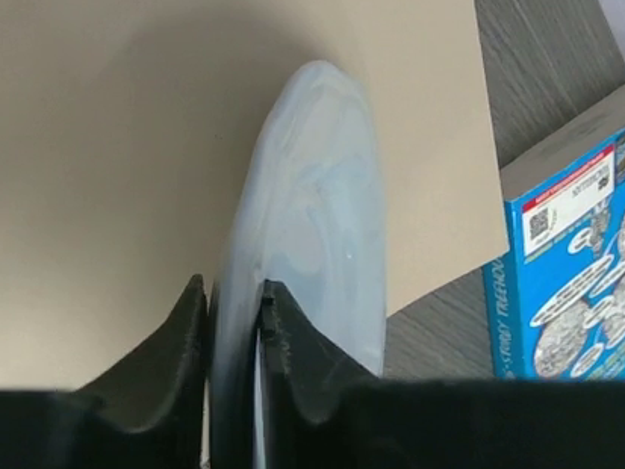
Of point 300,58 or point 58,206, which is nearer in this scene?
point 58,206

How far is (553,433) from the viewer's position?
0.035 meters

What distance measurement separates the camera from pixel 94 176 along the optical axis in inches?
6.32

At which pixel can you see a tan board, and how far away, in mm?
(71, 77), 148 mm

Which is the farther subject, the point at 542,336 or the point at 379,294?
the point at 542,336

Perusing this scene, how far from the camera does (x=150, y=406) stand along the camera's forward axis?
7.1 centimetres

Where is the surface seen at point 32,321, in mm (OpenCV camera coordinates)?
(-81, 25, 165)

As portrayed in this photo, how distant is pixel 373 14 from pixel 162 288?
0.110 meters

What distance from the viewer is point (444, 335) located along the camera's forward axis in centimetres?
30.0

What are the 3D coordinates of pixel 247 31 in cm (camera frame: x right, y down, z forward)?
(-1.9, -5.9, 17.0)

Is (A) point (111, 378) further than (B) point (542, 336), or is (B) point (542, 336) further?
(B) point (542, 336)

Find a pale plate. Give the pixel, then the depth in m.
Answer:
(320, 198), 0.189 m

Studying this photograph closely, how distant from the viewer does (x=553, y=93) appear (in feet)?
0.958

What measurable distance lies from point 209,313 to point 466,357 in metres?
0.229

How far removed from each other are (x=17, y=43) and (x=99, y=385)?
99 millimetres

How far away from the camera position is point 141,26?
0.153 metres

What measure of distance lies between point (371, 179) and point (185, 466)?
0.152 metres

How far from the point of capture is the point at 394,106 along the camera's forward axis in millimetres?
209

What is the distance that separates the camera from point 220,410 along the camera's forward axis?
0.109 m
